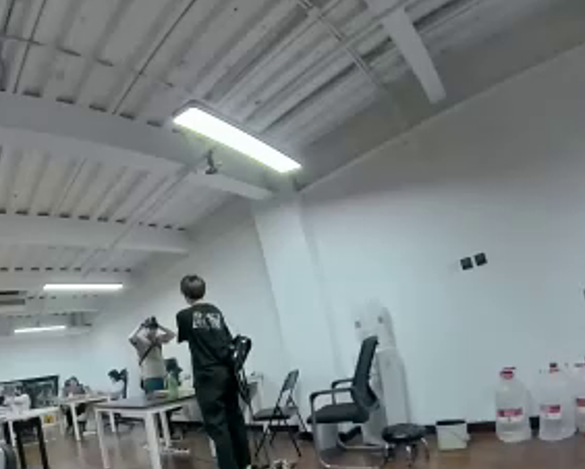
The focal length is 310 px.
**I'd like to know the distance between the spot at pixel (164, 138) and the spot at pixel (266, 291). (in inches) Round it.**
81

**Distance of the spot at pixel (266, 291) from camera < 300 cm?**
no

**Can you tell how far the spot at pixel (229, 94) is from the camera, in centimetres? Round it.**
258

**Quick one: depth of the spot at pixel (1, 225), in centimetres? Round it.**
241

